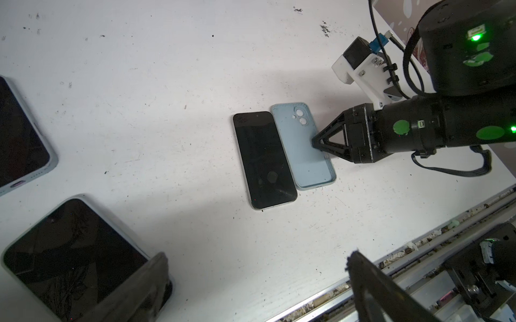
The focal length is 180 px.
The straight-line distance between the gripper tips and the dark phone at pixel (72, 259) is 7.9 inches.
Centering the tool tip on the phone case at pixel (310, 164) calls for a sideways translation of 3.6 inches to the right.
For the fingertips to be even with the phone case at pixel (310, 164), the arm must advance 7.8 inches.
